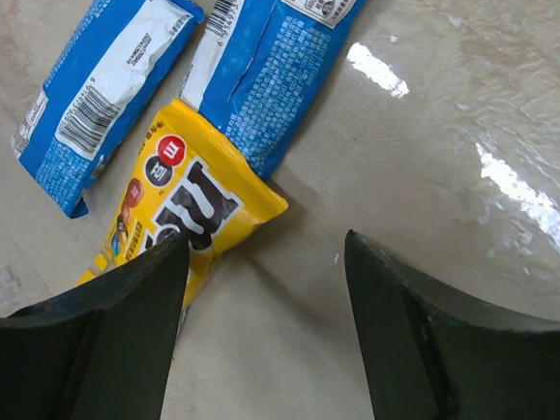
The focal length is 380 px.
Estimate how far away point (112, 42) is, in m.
0.17
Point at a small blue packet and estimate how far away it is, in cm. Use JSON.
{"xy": [139, 22], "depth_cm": 16.1}
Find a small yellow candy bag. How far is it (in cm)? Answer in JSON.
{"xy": [193, 187], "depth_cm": 14.7}
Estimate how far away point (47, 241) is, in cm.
22.2
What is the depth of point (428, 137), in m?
0.14
